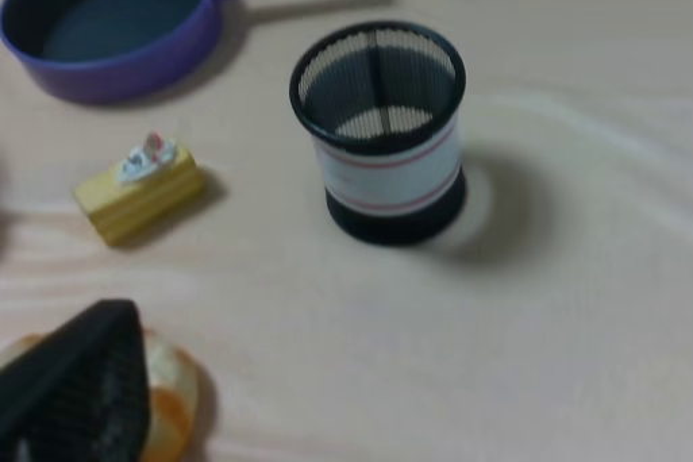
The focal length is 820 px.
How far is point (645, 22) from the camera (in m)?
0.573
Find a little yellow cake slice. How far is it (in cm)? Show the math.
Position in the image: (157, 178)
Edge pixels: (123, 162), (160, 217)
Apparent span = sqrt((160 - 123)**2 + (217 - 162)**2) = 66 px
Physical span ~ 3.9 cm
Distance = focal length * physical span / apparent span = 820 * 3.9 / 66 = 48.5 cm
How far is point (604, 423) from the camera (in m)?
0.394
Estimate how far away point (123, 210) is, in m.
0.464
